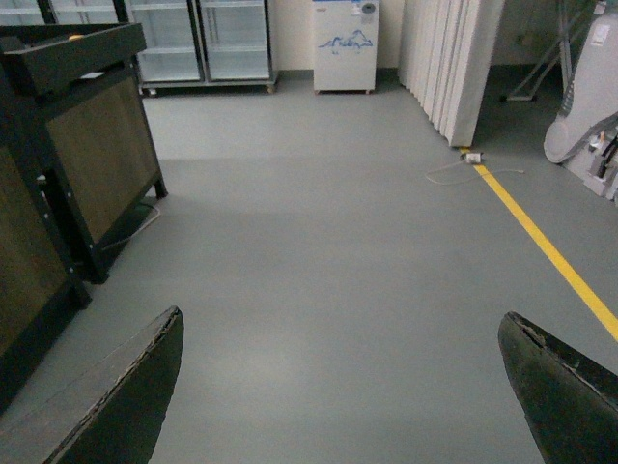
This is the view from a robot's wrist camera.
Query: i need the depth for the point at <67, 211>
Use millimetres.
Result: 1127 mm.
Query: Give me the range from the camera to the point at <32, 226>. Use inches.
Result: 38.9 in.
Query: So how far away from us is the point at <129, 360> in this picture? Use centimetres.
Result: 7.6 cm.
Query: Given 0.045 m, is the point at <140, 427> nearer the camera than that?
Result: No.
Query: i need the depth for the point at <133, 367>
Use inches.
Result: 3.0 in.
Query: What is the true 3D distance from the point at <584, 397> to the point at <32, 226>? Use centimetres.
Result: 119.9 cm.
